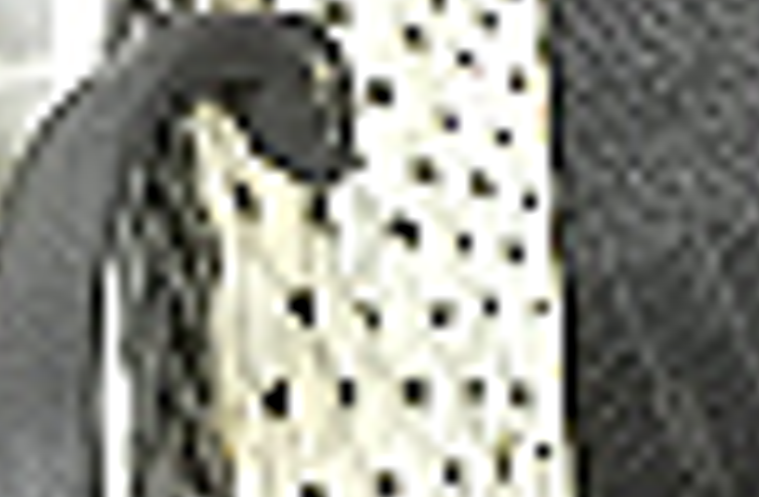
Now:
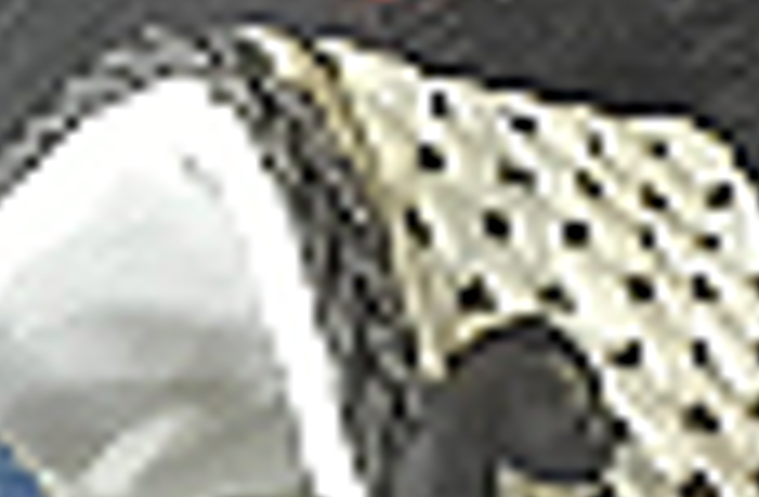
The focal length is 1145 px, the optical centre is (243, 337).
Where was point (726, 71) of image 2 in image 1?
out of view
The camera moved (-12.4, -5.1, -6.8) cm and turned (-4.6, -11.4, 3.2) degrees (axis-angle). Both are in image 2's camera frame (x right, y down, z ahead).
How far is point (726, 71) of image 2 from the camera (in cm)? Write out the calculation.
Same point in image 1: out of view, so can't triangulate
Depth by eye ~ 41.7 cm
